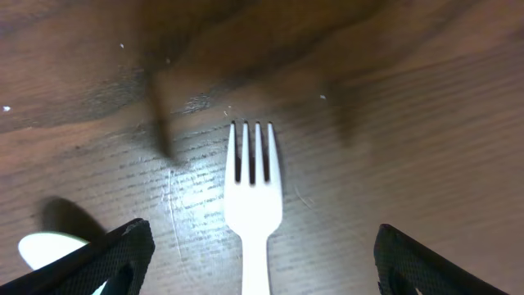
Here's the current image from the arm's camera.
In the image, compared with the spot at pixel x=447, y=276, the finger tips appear higher.
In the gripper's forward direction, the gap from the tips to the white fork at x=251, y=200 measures 2.4 cm.
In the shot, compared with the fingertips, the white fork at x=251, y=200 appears higher.
